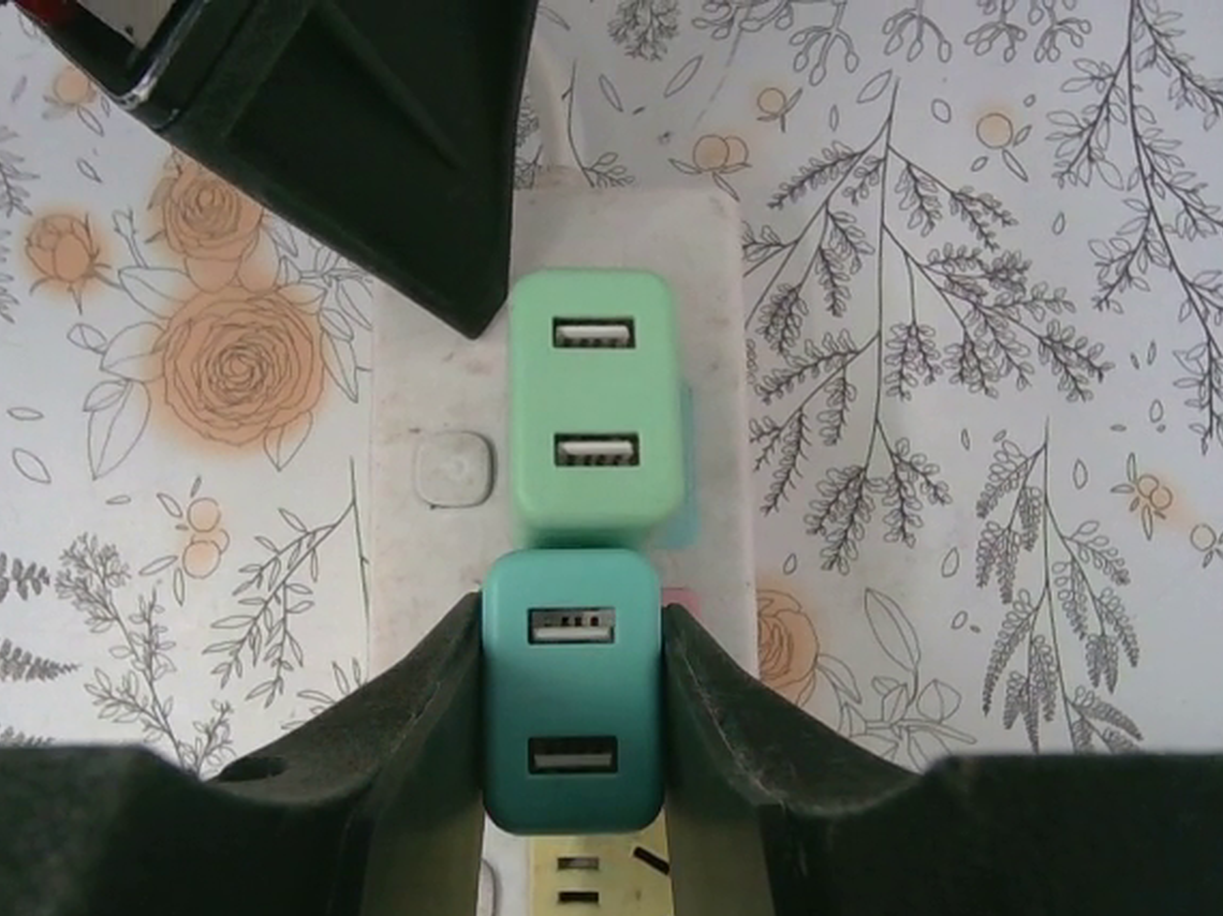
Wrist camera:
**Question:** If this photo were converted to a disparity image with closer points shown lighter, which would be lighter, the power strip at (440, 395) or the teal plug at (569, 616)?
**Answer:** The teal plug

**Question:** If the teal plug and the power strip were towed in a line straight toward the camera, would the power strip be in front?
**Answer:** No

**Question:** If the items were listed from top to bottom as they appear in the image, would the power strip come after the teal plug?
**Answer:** No

